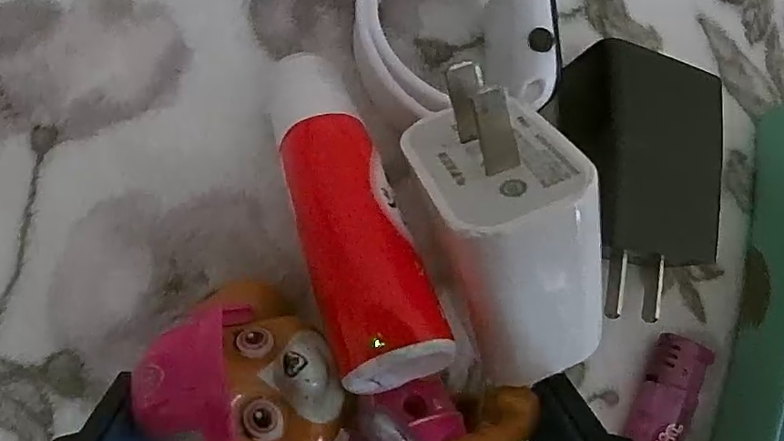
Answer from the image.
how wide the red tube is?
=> Roughly 1.8 cm
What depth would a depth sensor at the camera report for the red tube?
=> Roughly 8.8 cm
